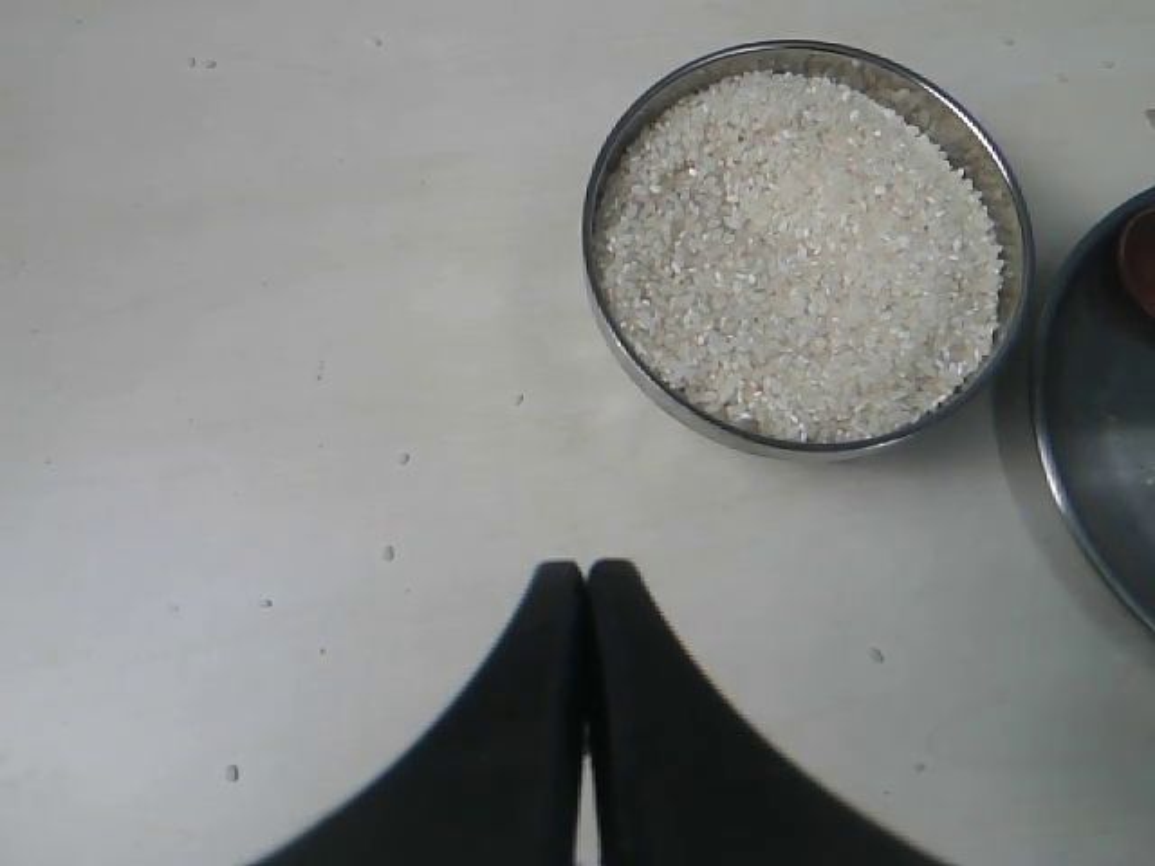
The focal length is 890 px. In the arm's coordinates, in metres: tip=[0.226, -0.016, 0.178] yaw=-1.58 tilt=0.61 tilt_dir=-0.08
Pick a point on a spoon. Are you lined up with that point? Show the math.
Spoon: at (1137, 242)
Spot straight below the gripper: (551, 623)
Offset right in the image ≈ 0.215 m
Offset up in the image ≈ 0.138 m
Image right, in the arm's axes = (cos(yaw), sin(yaw)) = (cos(-1.58), sin(-1.58)) = (-0.009, -1.000)
Image up, in the arm's axes = (-sin(yaw), cos(yaw)) = (1.000, -0.009)
Move = offset right * image right + offset up * image up = 0.215 * (-0.009, -1.000) + 0.138 * (1.000, -0.009) = (0.136, -0.216) m
New position = tip + move = (0.226, -0.016) + (0.136, -0.216) = (0.362, -0.232) m
Length of the move = sqrt(0.136^2 + (-0.216)^2) = 0.255 m
Lined up (within 0.02 m)? 0.255 >= 0.02, so no
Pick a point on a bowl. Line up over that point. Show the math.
Bowl: at (888, 82)
Spot straight below the gripper: (551, 623)
Offset right in the image ≈ 0.107 m
Offset up in the image ≈ 0.174 m
Image right, in the arm's axes = (cos(yaw), sin(yaw)) = (cos(-1.58), sin(-1.58)) = (-0.009, -1.000)
Image up, in the arm's axes = (-sin(yaw), cos(yaw)) = (1.000, -0.009)
Move = offset right * image right + offset up * image up = 0.107 * (-0.009, -1.000) + 0.174 * (1.000, -0.009) = (0.173, -0.109) m
New position = tip + move = (0.226, -0.016) + (0.173, -0.109) = (0.399, -0.125) m
Length of the move = sqrt(0.173^2 + (-0.109)^2) = 0.204 m
Lined up before the move (within 0.02 m)? 0.204 >= 0.02, so no
